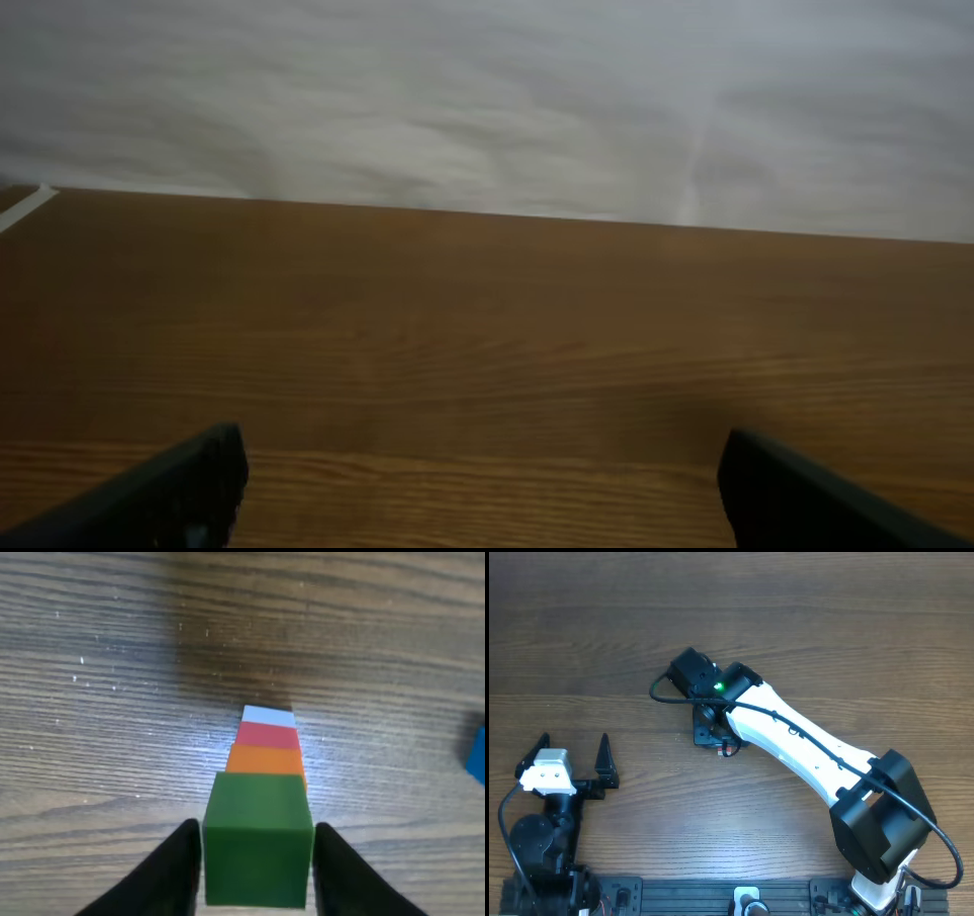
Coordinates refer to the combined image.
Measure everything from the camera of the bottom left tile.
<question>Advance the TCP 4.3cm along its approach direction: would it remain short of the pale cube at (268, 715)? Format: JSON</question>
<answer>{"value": true}</answer>
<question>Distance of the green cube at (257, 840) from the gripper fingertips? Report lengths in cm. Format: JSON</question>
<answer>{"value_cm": 1.9}</answer>
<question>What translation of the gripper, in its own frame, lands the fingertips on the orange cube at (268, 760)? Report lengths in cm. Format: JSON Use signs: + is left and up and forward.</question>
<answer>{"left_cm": -0.4, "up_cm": 1.2, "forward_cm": 2.5}</answer>
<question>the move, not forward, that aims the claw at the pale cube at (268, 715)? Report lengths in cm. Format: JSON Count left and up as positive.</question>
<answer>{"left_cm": -0.5, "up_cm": 0.6}</answer>
